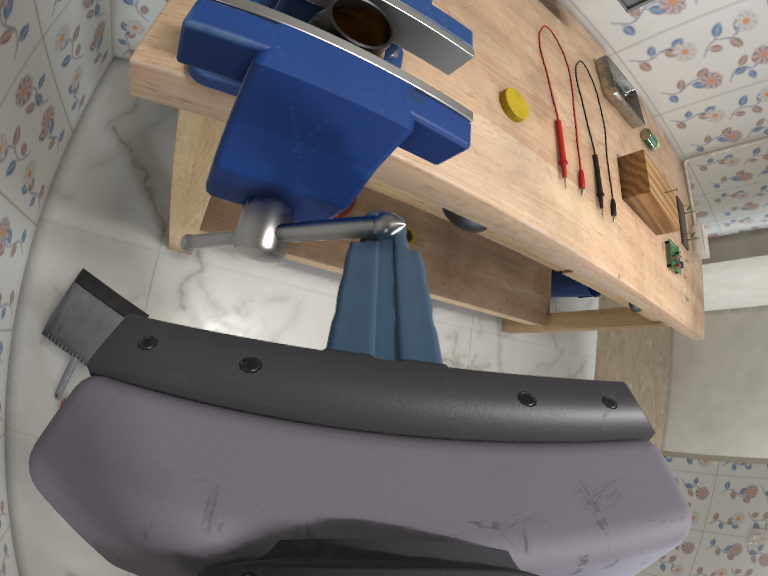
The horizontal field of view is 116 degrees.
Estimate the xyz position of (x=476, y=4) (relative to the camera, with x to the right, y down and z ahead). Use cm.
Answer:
(12.9, -39.6, 41.7)

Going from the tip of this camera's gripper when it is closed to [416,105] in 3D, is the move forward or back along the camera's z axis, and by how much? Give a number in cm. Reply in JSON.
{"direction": "back", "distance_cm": 4.8}

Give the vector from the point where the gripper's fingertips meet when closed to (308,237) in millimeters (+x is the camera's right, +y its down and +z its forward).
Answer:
(-34, 6, -31)

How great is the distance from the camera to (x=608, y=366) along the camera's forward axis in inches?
87.69

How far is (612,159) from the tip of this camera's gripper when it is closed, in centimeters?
59.5

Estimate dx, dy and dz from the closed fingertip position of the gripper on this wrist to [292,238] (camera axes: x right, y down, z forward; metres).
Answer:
(-0.043, 0.005, -0.026)

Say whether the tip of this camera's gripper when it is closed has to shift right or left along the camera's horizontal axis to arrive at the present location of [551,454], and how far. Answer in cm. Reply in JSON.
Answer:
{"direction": "right", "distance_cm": 3.3}

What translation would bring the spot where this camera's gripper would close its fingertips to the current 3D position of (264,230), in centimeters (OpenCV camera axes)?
(-5.8, 0.1, -2.5)

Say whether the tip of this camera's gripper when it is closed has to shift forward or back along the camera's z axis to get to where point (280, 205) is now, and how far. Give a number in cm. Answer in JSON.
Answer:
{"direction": "back", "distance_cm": 1.9}

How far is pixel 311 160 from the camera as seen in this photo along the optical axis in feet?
0.550

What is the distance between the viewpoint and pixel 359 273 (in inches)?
5.33

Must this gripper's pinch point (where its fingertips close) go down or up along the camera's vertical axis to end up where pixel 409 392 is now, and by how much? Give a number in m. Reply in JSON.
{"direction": "down", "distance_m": 0.050}

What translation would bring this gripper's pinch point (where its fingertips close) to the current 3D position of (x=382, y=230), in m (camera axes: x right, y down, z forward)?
(0.001, 0.006, -0.052)

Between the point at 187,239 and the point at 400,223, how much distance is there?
15.2 centimetres

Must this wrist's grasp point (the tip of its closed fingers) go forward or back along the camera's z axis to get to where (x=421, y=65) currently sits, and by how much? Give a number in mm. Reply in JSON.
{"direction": "forward", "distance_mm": 133}

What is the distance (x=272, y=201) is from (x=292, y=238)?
2.4 cm

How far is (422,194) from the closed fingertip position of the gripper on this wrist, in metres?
0.181

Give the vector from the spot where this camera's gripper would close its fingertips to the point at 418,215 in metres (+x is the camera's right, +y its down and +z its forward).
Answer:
(0.106, -0.190, 0.927)

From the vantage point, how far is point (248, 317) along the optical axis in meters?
1.070
